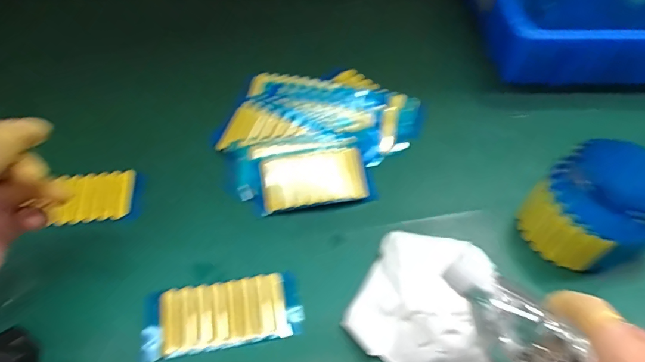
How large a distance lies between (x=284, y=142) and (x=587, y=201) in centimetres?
25.9

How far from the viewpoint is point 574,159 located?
356mm

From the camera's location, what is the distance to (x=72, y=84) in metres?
0.463

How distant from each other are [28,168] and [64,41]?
188 mm

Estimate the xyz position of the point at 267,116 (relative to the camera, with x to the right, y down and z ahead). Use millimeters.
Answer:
(-51, -61, 406)

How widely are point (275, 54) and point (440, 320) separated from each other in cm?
59.5

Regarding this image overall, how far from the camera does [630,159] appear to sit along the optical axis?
0.354m

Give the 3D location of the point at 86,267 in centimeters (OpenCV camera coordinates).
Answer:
(-18.2, 6.8, 32.9)

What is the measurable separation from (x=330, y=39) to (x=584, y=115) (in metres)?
0.484

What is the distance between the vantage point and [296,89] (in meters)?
0.433

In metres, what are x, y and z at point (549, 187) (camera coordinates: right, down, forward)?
(0.186, 0.005, 0.343)

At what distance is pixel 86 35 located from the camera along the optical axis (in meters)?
0.412

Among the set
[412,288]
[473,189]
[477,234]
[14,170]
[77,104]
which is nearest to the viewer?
[14,170]

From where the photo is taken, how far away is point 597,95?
0.500 metres

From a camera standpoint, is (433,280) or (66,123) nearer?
(433,280)

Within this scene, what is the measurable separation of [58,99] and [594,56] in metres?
0.564

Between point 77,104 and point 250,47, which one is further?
point 250,47

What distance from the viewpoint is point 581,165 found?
35.2 cm

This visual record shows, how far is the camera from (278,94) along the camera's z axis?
423mm

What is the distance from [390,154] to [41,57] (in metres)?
0.320

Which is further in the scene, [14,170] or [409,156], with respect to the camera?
[409,156]

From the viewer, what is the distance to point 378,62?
32.98 inches

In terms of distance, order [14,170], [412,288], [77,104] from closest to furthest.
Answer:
1. [14,170]
2. [412,288]
3. [77,104]
